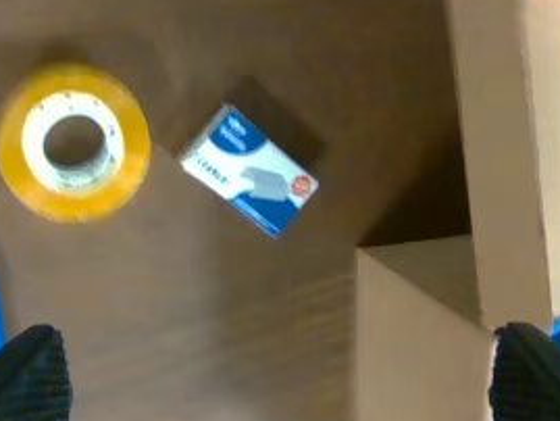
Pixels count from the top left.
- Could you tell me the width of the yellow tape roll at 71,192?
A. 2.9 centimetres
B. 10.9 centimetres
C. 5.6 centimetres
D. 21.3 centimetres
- C.
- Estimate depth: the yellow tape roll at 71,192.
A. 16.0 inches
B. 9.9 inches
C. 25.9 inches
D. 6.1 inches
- B.
